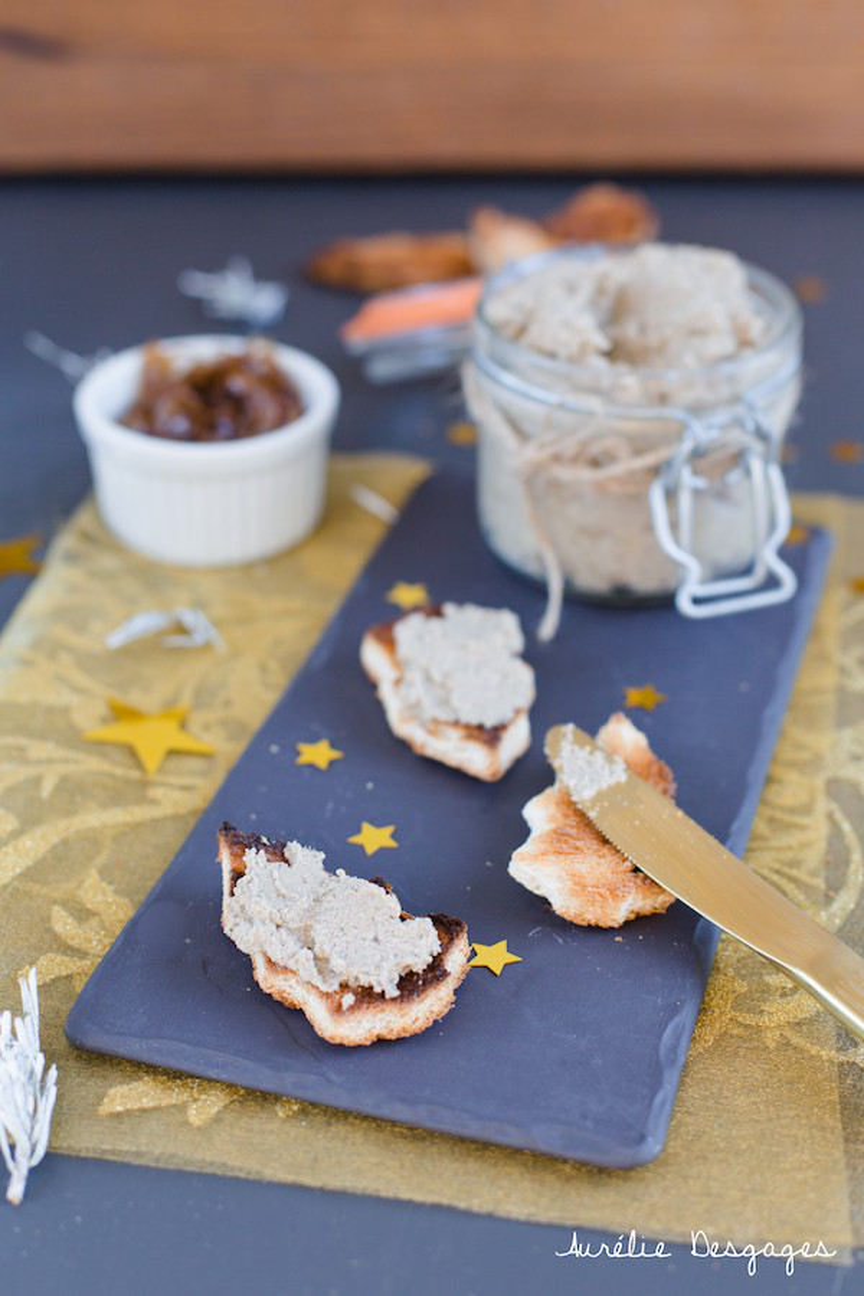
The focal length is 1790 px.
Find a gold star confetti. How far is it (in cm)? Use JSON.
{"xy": [149, 733], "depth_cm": 47.0}
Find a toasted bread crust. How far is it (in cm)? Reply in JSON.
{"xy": [365, 1002], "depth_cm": 38.6}
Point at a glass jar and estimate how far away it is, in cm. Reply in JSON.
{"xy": [637, 464], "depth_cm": 47.2}
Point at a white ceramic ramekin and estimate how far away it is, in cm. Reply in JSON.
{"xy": [206, 474], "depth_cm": 51.7}
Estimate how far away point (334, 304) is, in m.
0.683
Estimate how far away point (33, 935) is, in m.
0.418
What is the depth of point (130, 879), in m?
0.432
